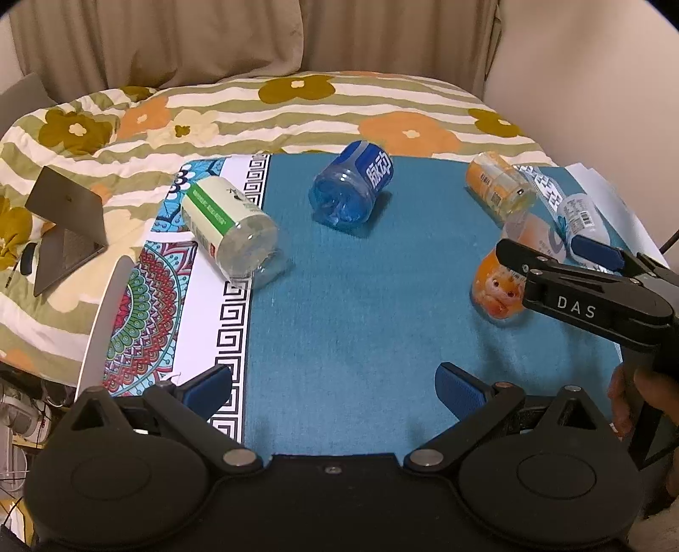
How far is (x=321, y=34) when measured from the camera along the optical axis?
1014mm

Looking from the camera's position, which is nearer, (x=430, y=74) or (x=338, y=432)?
(x=338, y=432)

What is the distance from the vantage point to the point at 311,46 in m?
1.06

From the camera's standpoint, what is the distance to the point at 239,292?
0.27 m

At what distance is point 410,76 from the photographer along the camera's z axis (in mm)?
1102

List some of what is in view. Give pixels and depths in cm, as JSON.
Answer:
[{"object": "white bottle", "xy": [579, 214], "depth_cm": 29.0}, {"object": "green-labelled cup", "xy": [229, 226], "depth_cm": 23.5}, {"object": "teal mat", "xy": [339, 297], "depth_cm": 27.5}, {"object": "blue cup", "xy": [354, 189], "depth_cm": 27.3}, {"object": "yellow cup", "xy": [499, 189], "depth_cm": 31.0}, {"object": "orange cup", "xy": [499, 284], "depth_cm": 23.0}]

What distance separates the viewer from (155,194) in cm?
63.5

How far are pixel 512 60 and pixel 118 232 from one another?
5.005ft

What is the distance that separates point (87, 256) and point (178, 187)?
0.35 m

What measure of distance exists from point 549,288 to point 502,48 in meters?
1.47

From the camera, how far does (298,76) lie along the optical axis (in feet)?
3.17

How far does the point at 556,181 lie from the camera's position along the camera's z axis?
41.3 centimetres

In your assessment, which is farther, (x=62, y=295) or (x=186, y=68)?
(x=186, y=68)

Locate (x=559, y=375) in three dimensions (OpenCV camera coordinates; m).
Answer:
(0.211, 0.076, 0.234)

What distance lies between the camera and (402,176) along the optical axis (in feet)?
1.23

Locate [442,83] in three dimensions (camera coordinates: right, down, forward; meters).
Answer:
(0.476, -0.922, 1.097)

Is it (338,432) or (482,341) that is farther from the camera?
(482,341)

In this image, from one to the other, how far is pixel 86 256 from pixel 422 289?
63.2 centimetres
